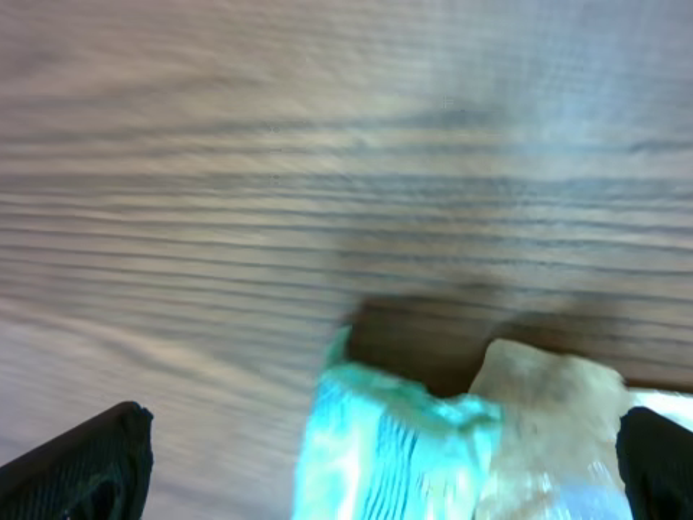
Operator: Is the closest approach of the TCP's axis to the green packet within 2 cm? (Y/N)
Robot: N
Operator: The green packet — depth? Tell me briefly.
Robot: The camera is separated from the green packet by 15.5 cm.
